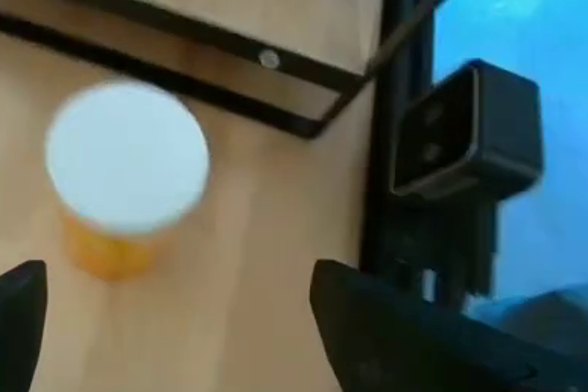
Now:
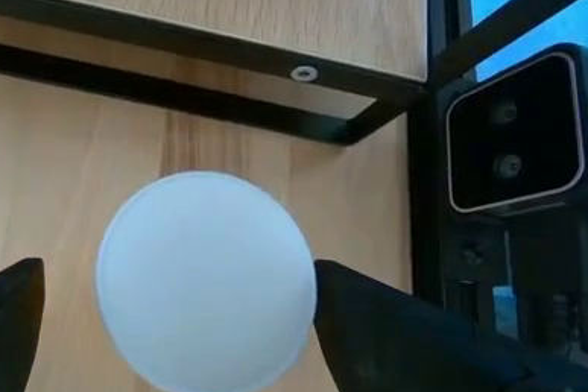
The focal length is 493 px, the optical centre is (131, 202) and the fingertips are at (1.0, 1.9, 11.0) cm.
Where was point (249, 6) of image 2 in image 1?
[233, 7]
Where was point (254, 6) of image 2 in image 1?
[236, 7]
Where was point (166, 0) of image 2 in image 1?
out of view
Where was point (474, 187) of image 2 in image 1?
[408, 174]
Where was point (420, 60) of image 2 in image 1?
[360, 59]
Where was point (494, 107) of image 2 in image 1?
[429, 109]
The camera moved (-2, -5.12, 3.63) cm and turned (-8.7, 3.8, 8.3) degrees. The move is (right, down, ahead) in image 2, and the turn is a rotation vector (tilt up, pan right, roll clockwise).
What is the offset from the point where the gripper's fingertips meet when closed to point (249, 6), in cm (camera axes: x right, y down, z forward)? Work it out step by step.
Same point in image 1: (233, 7)
Lens distortion: small
With the camera's turn undone = (233, 7) rotated by (8.7, -3.8, -8.3) degrees = (169, -95)
Parallax in y = -95 - 6 = -101 px
Pixels from centre = -95 - 202 = -297 px
Depth = (focal length * move down - pixels from centre * move ahead) / parallax = (493 * (-5.12) - (-297) * 3.63) / (-101) = (-2524.16 - (-1078.11)) / (-101) = -1446.05 / (-101) = 14.3 cm
Right of the camera = (x - centre x) * depth / focal length = (249 - 131) * 14.3 / 493 = 3.4 cm
Down from the camera = (y - centre y) * depth / focal length = (6 - 202) * 14.3 / 493 = -5.7 cm
From the fingertips = (right, down, depth) - fingertips = (3.4, -5.7, 14.3) - (1.0, 1.9, 11.0) = (2.4, -7.6, 3.3) cm
If I closed now, would that point be between the fingertips? no
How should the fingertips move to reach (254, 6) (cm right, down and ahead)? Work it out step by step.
Same point in image 1: (236, 7)
Lens distortion: small
With the camera's turn undone = (236, 7) rotated by (8.7, -3.8, -8.3) degrees = (172, -95)
Parallax in y = -95 - 6 = -101 px
Pixels from centre = -95 - 202 = -297 px
Depth = (focal length * move down - pixels from centre * move ahead) / parallax = (493 * (-5.12) - (-297) * 3.63) / (-101) = (-2524.16 - (-1078.11)) / (-101) = -1446.05 / (-101) = 14.3 cm
Right of the camera = (x - centre x) * depth / focal length = (254 - 131) * 14.3 / 493 = 3.6 cm
Down from the camera = (y - centre y) * depth / focal length = (6 - 202) * 14.3 / 493 = -5.7 cm
From the fingertips = (right, down, depth) - fingertips = (3.6, -5.7, 14.3) - (1.0, 1.9, 11.0) = (2.6, -7.6, 3.3) cm
If I closed now, would that point be between the fingertips? no
